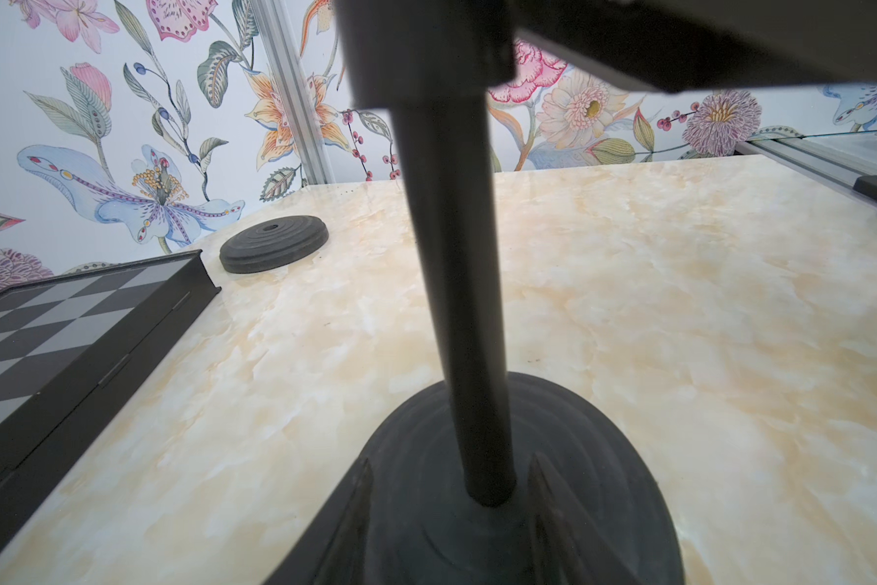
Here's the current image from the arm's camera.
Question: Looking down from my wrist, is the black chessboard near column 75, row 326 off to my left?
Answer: Yes

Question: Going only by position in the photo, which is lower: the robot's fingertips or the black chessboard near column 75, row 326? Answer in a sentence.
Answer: The robot's fingertips are lower in the photo.

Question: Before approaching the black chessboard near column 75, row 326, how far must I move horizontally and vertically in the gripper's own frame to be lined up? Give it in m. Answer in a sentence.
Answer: The sideways and vertical offset from the gripper's axis to the black chessboard near column 75, row 326 is 0.231 m to the left and 0.024 m down.

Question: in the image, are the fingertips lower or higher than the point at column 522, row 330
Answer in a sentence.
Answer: In the image, the fingertips appear lower than the point at column 522, row 330.

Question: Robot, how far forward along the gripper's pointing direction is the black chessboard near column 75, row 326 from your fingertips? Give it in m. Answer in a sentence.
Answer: Measured along the approach axis, the fingertips are short of the black chessboard near column 75, row 326 by 0.109 m.

